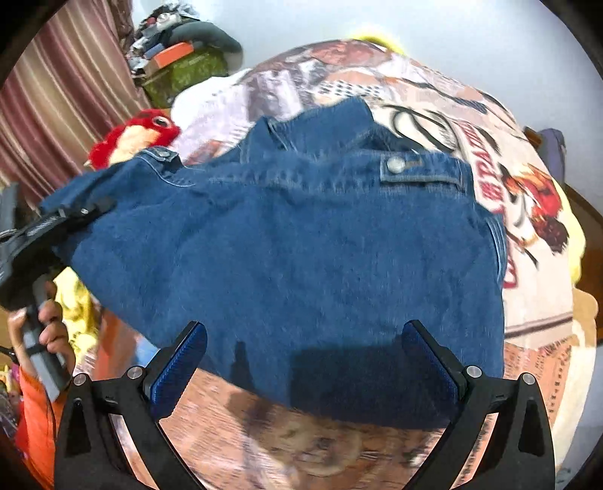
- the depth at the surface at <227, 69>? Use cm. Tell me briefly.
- The surface at <227, 69> sits about 121.3 cm away.
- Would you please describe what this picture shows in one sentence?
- A blue denim garment is stretched out above a patterned cover, with black gripper jaws in the foreground, a hand holding another black gripper at the left, and a red plush toy and a pile of fabric items behind.
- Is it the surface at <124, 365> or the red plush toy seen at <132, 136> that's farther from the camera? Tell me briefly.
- It's the red plush toy seen at <132, 136>.
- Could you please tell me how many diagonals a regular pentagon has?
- A regular pentagon has five diagonals.
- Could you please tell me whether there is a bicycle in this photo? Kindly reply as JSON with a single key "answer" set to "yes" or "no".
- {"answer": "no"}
